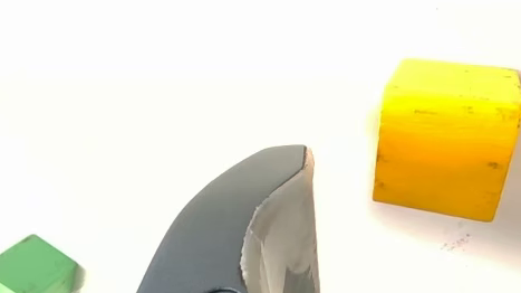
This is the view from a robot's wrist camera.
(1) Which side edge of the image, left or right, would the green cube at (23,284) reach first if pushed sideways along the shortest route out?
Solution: Left.
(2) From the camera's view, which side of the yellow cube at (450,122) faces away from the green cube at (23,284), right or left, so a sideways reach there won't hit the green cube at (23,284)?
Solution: Right.
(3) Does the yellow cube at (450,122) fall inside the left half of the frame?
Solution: No.
